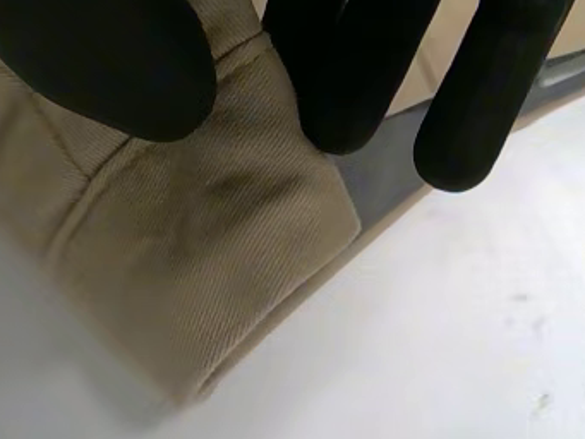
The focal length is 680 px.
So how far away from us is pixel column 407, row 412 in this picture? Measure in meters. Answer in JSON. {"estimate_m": 0.20}
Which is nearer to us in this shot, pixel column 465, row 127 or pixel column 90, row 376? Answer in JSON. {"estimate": "pixel column 465, row 127"}
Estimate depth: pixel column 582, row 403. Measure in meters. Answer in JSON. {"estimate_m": 0.24}
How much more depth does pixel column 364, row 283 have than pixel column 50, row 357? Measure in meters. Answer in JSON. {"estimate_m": 0.06}
